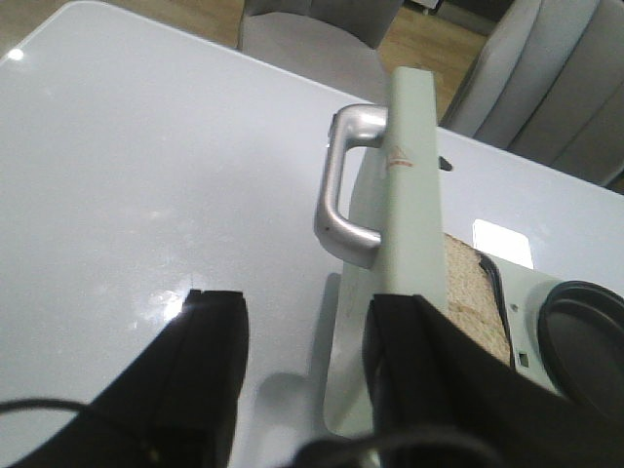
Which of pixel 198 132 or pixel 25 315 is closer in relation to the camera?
pixel 25 315

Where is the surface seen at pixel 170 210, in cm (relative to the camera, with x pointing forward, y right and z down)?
(51.4, -15.3, -0.2)

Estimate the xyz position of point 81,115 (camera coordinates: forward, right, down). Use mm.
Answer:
(558, -268, -112)

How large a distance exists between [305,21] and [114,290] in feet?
4.21

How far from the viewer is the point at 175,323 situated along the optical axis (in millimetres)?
98

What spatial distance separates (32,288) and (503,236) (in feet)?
1.86

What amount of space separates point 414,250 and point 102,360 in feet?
0.94

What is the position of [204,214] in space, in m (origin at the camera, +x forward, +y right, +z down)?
(0.524, -0.119, 0.003)

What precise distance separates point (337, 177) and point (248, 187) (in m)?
0.29

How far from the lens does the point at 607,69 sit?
1.15m

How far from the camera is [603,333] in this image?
0.53 m

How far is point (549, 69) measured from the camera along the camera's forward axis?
46.49 inches

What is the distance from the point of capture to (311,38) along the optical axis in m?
1.46

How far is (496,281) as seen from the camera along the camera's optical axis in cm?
52.1

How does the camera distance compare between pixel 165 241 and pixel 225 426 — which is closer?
pixel 225 426

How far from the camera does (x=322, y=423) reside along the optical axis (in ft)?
1.38

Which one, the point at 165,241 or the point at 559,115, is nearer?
the point at 165,241

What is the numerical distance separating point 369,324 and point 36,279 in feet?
1.33

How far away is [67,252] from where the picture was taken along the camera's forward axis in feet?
1.47

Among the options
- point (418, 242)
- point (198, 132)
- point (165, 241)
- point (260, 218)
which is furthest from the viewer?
point (198, 132)

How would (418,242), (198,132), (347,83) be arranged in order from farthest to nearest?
1. (347,83)
2. (198,132)
3. (418,242)

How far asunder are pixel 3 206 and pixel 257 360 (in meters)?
0.28

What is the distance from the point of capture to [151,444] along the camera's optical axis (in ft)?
0.22
